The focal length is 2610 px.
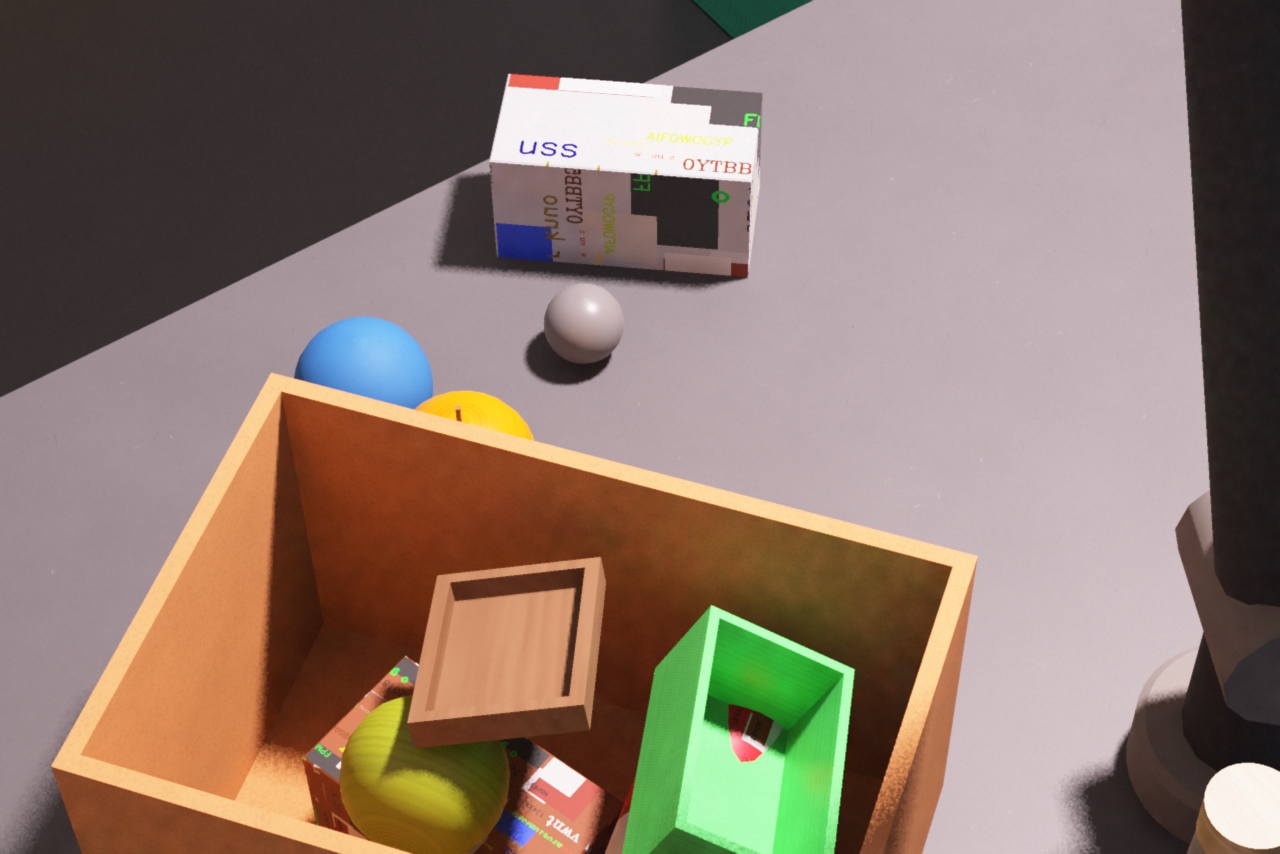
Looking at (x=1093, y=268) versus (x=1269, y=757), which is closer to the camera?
(x=1269, y=757)

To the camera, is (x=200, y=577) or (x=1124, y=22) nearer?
(x=200, y=577)

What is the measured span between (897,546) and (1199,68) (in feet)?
0.92

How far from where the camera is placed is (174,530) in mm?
1241

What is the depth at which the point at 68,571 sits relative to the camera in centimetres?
122.6

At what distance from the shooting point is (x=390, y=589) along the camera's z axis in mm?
1161

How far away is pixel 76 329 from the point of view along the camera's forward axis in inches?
94.08

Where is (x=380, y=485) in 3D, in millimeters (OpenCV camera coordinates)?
(-110, 25, 1101)

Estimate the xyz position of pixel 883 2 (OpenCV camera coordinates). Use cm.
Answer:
(13.7, -23.9, 147.0)

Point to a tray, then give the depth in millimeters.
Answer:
(509,654), 1028 millimeters

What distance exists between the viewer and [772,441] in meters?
1.27

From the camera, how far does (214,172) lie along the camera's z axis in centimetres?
251.5

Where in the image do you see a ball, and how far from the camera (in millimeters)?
(583, 323), 1274 millimeters

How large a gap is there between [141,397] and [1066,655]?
0.47 meters

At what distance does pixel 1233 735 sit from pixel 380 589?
0.38m

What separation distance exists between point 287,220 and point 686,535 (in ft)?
4.86

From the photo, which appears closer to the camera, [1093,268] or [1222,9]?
[1222,9]

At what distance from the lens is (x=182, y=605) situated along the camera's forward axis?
1.02 meters

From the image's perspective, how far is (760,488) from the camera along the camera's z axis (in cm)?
125.3
